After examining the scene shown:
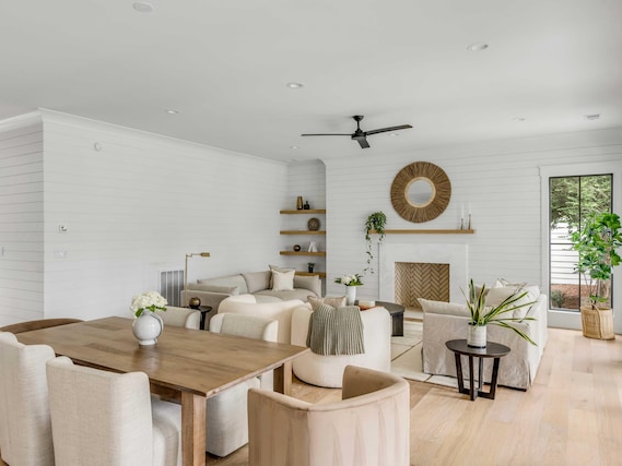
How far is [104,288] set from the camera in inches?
221

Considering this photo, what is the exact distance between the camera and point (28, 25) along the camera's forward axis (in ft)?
9.62

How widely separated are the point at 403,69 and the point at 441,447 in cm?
291

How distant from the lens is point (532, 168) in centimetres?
666

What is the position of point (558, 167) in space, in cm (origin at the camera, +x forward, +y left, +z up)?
(648, -350, 93)

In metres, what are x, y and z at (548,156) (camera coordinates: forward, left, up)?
(6.56, -3.40, 1.10)

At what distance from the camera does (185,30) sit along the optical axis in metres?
3.04

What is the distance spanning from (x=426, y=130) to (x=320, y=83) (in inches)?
96.0

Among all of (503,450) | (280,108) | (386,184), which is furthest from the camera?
(386,184)

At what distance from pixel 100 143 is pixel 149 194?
3.20ft

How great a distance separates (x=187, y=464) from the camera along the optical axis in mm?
2084

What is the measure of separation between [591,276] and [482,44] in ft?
12.8

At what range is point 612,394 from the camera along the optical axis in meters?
3.90

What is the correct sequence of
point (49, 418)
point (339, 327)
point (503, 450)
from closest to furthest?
point (49, 418), point (503, 450), point (339, 327)

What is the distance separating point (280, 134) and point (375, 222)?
245 centimetres

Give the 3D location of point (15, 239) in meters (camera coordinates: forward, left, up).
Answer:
(5.28, 3.52, -0.08)

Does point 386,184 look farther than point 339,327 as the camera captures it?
Yes

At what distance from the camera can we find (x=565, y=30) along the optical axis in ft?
10.2

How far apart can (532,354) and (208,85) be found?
3.84 m

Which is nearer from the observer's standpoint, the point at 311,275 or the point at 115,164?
the point at 115,164

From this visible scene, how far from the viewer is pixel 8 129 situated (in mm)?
5344

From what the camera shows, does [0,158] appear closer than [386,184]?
Yes

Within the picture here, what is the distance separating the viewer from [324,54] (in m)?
3.47
